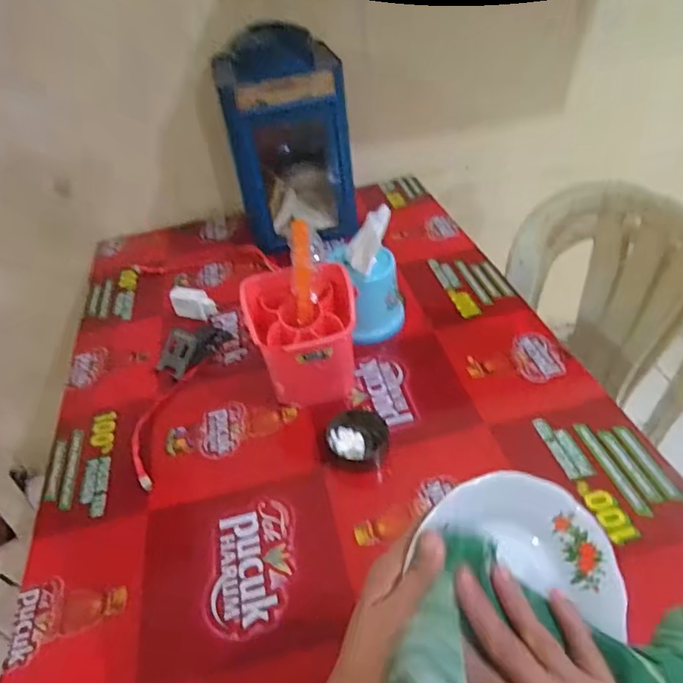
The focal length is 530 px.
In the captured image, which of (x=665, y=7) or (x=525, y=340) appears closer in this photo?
(x=525, y=340)

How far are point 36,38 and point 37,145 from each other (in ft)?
0.73

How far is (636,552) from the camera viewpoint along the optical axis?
0.61m

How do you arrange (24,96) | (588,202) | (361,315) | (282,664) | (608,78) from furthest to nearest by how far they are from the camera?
(608,78), (24,96), (588,202), (361,315), (282,664)

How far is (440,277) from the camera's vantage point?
105.2cm

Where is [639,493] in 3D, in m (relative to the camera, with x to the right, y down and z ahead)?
(0.370, 0.189, 0.661)

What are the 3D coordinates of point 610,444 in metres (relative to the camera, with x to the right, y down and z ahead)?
(0.364, 0.140, 0.719)

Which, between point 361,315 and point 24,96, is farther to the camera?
point 24,96

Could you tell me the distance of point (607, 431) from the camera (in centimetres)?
73.8

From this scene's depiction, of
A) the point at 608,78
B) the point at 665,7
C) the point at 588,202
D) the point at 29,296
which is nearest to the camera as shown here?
the point at 588,202

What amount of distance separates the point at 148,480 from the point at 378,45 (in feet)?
3.64

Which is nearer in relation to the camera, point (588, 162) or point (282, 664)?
point (282, 664)

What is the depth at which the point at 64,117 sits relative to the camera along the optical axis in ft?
4.09

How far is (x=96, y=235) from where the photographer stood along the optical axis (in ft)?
4.61

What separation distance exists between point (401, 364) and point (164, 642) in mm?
507

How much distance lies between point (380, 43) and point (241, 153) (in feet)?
1.66

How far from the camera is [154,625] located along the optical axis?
59.0 centimetres

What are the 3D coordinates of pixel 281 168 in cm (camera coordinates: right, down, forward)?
(-12.9, -37.3, 114.6)

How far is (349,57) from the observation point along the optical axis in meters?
1.27

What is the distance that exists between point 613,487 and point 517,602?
42.2cm

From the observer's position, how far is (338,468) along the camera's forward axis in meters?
0.72

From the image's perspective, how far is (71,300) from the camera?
142.3 cm

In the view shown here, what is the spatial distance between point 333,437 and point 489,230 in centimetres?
106.0
